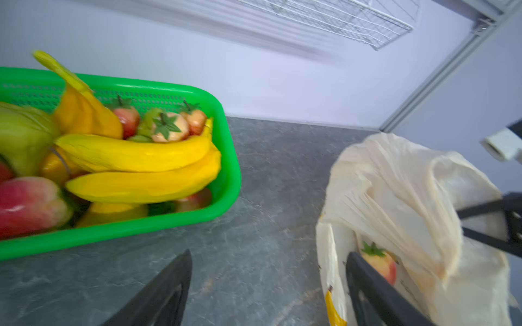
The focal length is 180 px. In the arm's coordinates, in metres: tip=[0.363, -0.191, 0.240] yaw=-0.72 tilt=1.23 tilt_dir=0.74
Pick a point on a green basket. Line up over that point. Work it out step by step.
Green basket: at (127, 230)
Spot straight below the gripper: (212, 315)
Error right in the picture: about -0.110 m
Error up in the picture: about 0.056 m
Picture right, in the arm's axes = (cos(yaw), sin(yaw)) = (cos(-0.72), sin(-0.72)) = (0.752, -0.659)
Picture up, in the arm's axes = (-sin(yaw), cos(yaw)) = (0.659, 0.752)
Move = error right * picture right + error up * picture up = -0.110 * (0.752, -0.659) + 0.056 * (0.659, 0.752) = (-0.046, 0.115) m
Goal = tip + move = (0.363, -0.191) + (-0.046, 0.115) = (0.317, -0.076) m
Distance to move = sqrt((-0.046)^2 + 0.115^2) = 0.124 m
Already lined up (within 0.02 m)? 0.124 >= 0.02, so no
